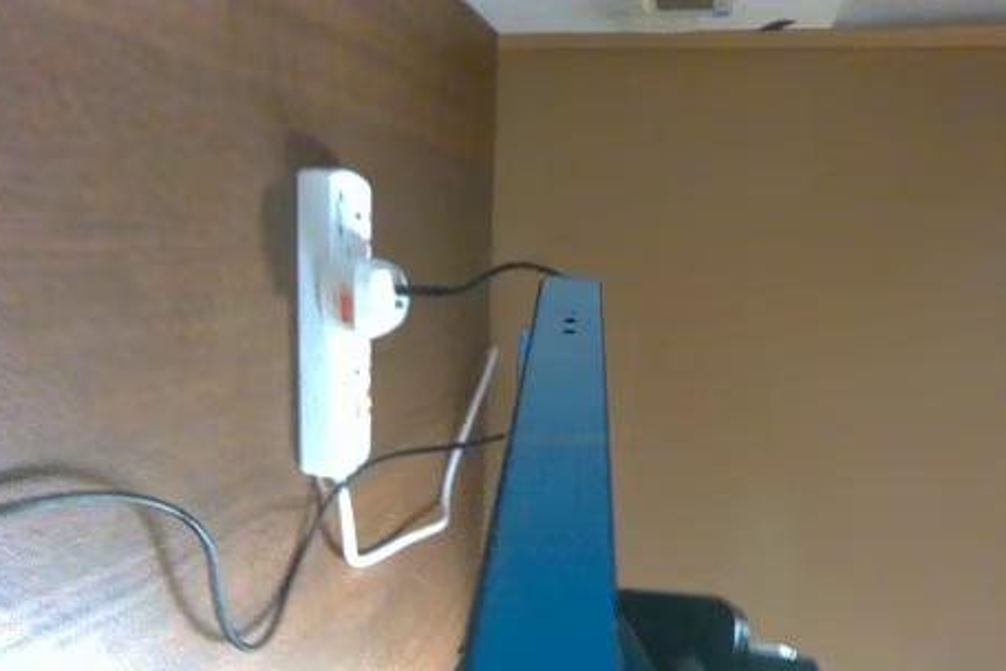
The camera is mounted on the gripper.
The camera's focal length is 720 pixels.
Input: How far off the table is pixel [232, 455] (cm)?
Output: 0.0 cm.
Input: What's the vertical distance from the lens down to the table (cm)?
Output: 27.2 cm.
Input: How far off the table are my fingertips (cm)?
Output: 25.6 cm.
